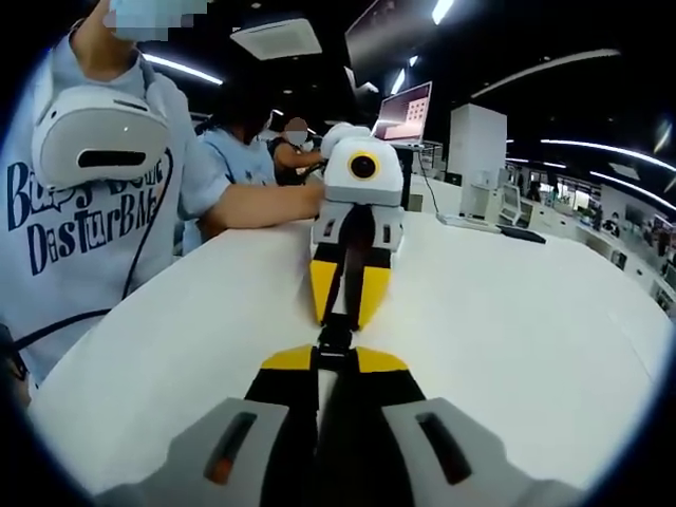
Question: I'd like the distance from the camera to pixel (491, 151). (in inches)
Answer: Approximately 140.9 inches

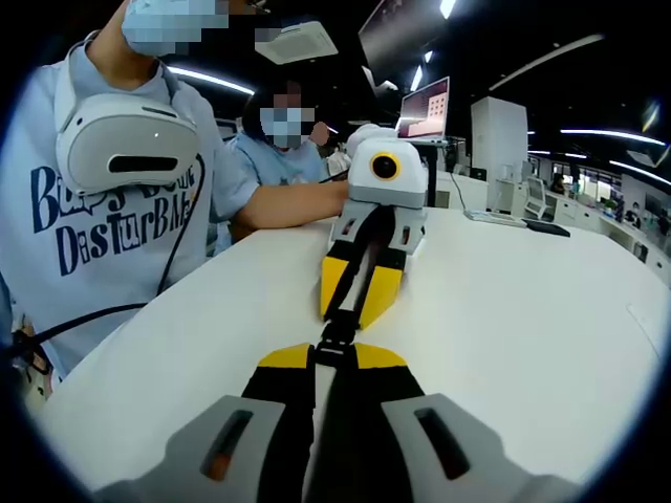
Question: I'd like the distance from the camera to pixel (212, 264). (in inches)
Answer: Approximately 9.3 inches

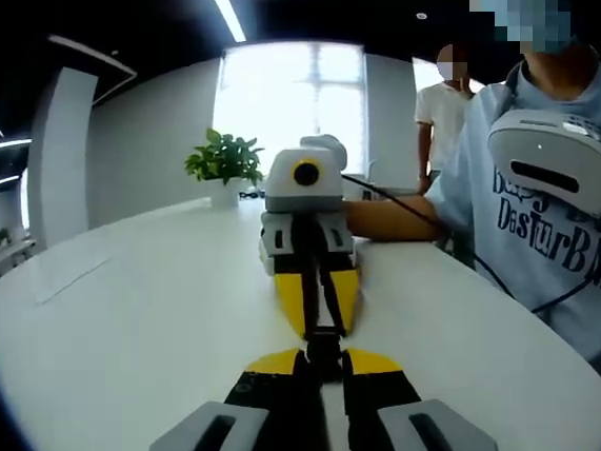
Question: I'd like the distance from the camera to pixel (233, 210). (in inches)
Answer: Approximately 32.0 inches

